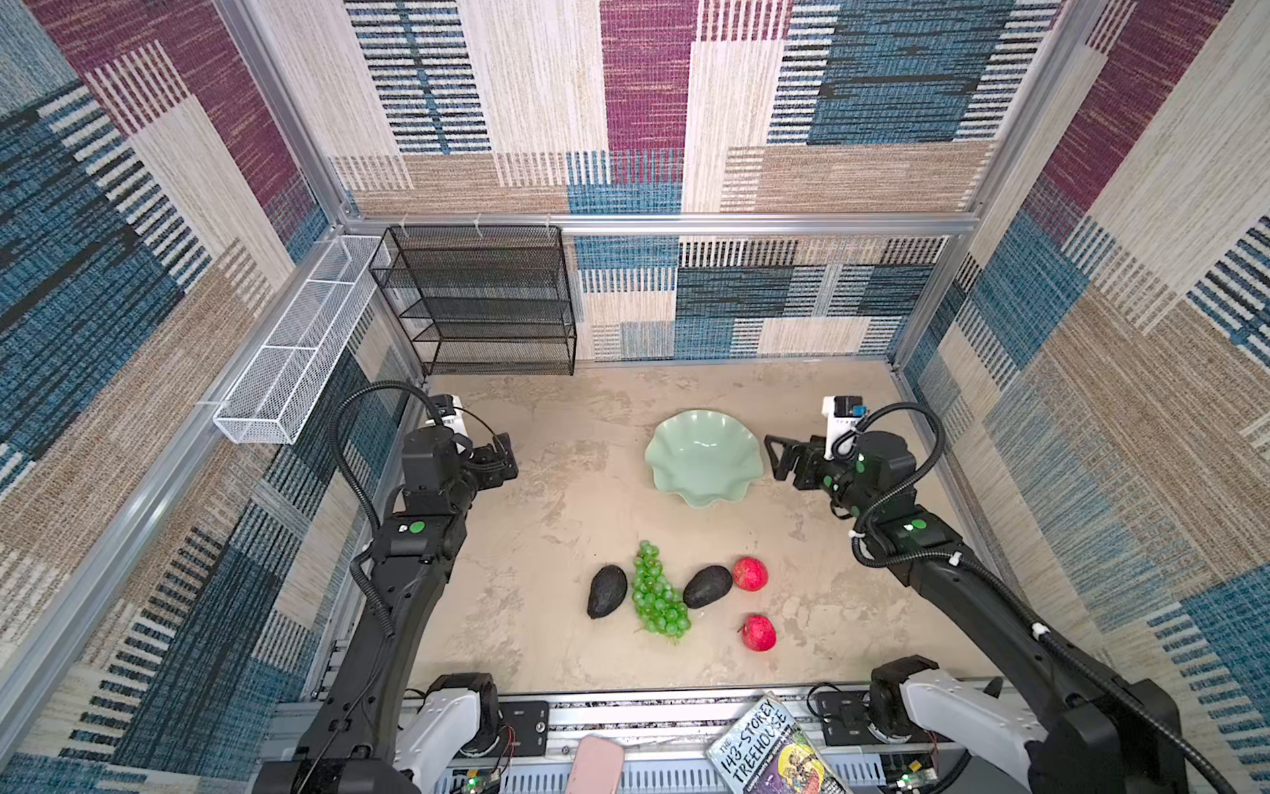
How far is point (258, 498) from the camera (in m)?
0.75
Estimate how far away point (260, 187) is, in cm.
76.5
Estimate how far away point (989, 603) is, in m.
0.50
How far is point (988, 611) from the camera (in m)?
0.49
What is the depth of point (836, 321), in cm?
119.2
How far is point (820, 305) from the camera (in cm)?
116.2
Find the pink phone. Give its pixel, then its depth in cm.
(598, 765), 70.1 cm
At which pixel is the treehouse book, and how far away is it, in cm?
(766, 751), 70.9 cm
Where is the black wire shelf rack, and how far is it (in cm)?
(471, 300), 112.5 cm
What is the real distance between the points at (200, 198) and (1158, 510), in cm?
130.7
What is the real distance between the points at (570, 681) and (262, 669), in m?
0.46
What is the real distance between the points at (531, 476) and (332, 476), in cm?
36.1
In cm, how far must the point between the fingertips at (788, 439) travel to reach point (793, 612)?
30.0
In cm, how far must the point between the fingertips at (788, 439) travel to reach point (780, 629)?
31.7
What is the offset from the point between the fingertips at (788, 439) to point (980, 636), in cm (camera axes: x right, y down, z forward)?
9.8, 17.9, -31.6
